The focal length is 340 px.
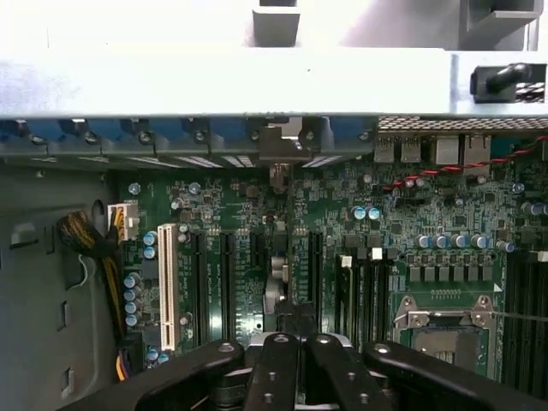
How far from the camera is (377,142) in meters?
0.219

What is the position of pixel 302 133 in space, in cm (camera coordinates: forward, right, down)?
(12.6, 1.1, -2.8)

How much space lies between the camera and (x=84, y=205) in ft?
0.664

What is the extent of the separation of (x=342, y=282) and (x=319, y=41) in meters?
0.174

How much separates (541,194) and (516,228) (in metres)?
0.030

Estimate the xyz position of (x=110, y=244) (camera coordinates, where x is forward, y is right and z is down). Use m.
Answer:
(0.183, -0.089, 0.019)

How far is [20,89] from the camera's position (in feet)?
0.272

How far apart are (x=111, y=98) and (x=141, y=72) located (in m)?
0.010

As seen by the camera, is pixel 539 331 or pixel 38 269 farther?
pixel 539 331

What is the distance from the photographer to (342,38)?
24.5cm

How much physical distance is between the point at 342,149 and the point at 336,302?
0.145 m

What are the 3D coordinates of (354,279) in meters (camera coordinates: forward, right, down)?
(0.236, 0.057, 0.049)

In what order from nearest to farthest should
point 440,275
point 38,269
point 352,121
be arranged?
1. point 352,121
2. point 38,269
3. point 440,275

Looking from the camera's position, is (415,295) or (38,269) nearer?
(38,269)

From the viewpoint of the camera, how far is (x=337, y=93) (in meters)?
0.085

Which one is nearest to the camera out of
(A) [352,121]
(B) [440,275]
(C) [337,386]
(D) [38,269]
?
(C) [337,386]

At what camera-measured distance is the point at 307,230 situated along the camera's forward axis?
0.237 m

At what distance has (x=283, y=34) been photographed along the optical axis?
0.235 m

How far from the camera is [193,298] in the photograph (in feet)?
0.780

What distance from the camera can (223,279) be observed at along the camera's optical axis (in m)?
0.238

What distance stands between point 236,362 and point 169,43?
0.230 m

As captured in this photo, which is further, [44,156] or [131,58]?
[44,156]

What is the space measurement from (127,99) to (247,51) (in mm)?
32
